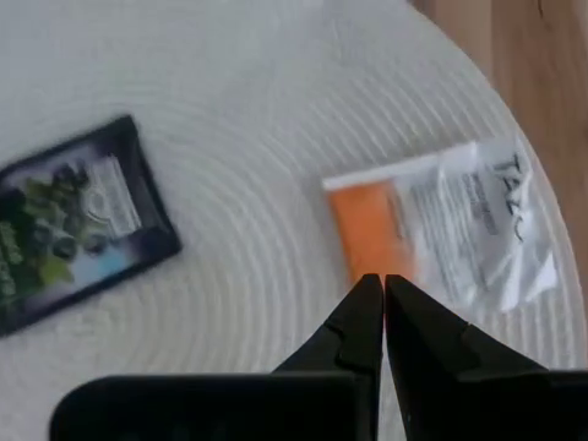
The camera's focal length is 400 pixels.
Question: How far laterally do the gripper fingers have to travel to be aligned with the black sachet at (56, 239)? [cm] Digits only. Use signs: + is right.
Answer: -12.1

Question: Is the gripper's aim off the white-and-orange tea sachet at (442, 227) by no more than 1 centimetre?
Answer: nope

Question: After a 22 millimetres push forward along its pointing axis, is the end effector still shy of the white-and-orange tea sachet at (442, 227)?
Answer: yep

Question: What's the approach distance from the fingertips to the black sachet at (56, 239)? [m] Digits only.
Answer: 0.040

